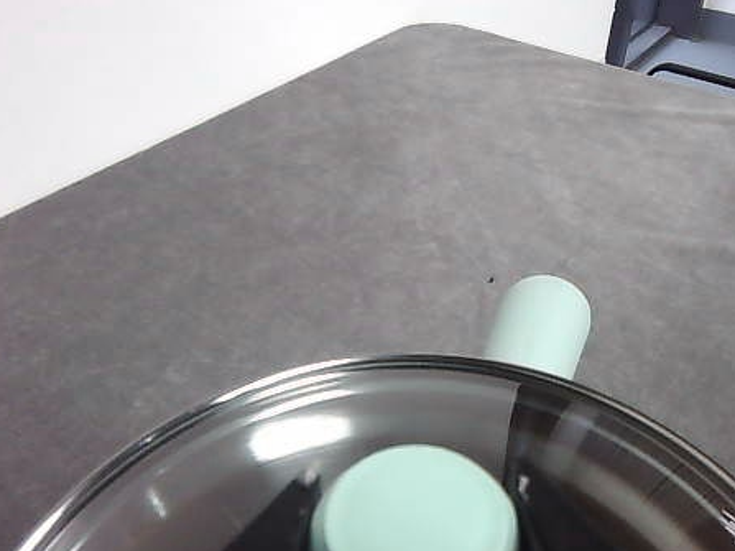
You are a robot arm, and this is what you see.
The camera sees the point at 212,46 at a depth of 600 millimeters.
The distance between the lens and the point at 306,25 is 678 millimeters.
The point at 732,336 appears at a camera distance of 414 millimeters.
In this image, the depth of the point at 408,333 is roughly 418 millimeters.
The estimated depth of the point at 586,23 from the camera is 1207 millimeters.
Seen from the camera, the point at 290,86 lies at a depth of 677 millimeters.
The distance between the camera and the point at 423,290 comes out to 450 millimeters.
